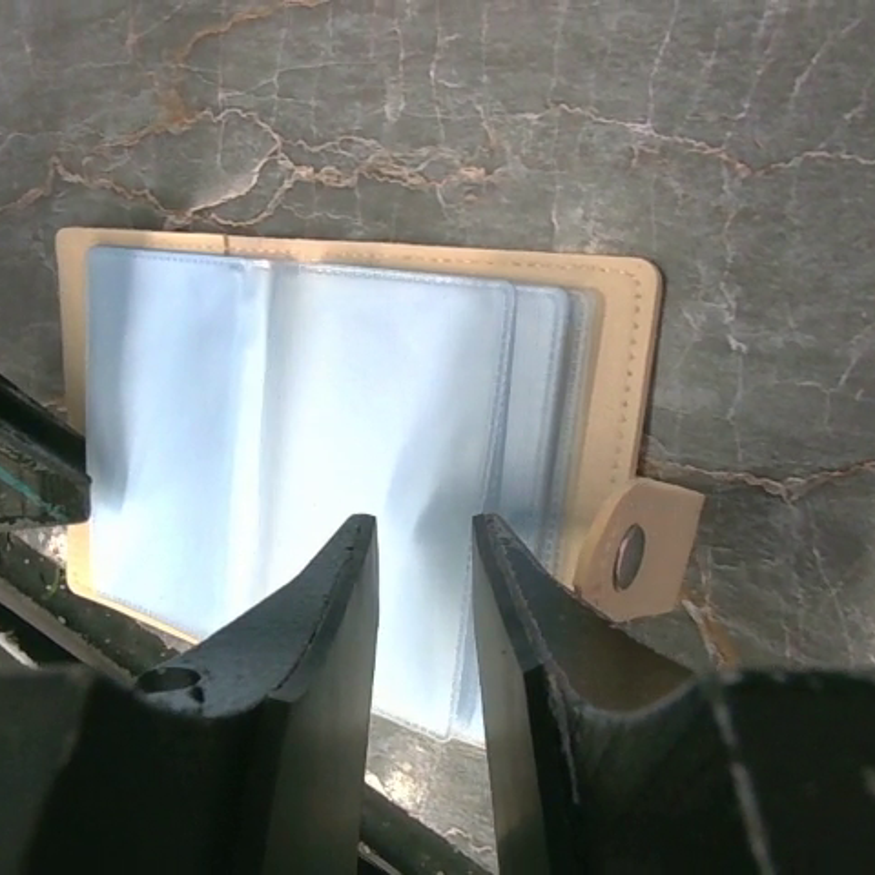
**Is the tan cover near (615, 277) left or right of the gripper, and by how much?
[1] left: 4 centimetres
[2] right: 4 centimetres**
[2]

**Tell me the along-axis distance from the gripper's tips to the tan cover near (615, 277). Give it in cm. Round it.**
4 centimetres

